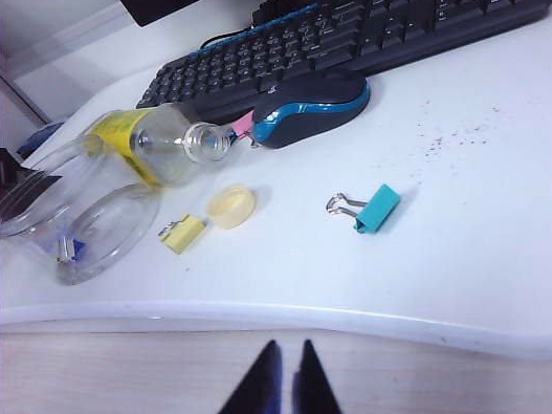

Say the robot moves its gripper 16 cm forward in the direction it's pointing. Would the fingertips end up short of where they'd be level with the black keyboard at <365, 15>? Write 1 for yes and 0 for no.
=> 1
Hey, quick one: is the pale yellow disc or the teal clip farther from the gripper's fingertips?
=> pale yellow disc
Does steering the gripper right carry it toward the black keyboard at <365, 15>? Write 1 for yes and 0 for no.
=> 1
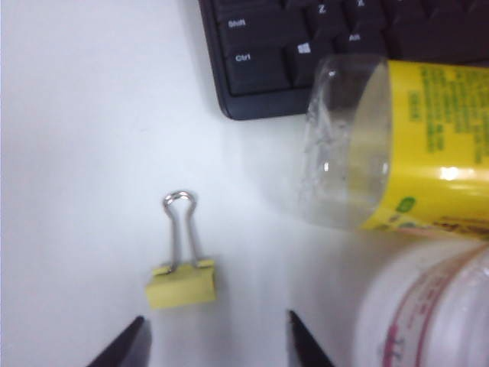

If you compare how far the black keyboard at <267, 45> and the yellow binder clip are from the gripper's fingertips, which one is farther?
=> black keyboard
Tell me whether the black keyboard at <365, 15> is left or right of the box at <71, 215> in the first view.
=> right
